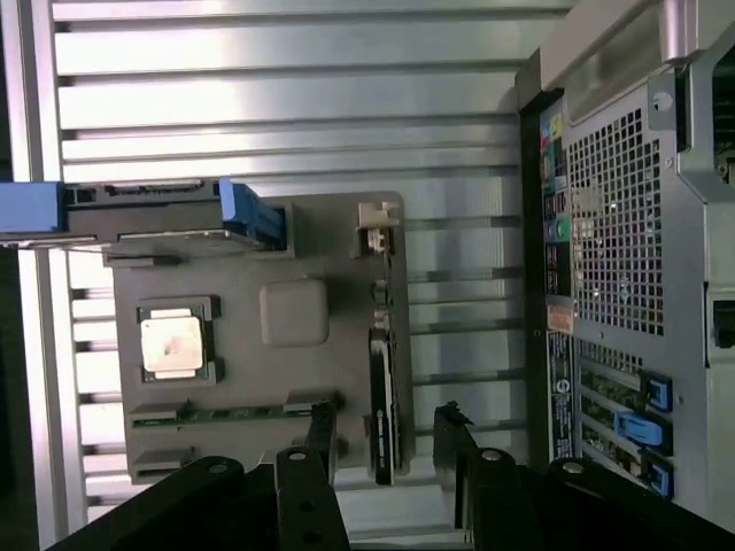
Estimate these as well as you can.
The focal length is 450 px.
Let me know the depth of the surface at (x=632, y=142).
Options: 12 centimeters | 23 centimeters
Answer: 23 centimeters
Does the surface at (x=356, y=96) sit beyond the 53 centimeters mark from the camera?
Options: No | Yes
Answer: No
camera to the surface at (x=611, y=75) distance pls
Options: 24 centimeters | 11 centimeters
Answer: 24 centimeters
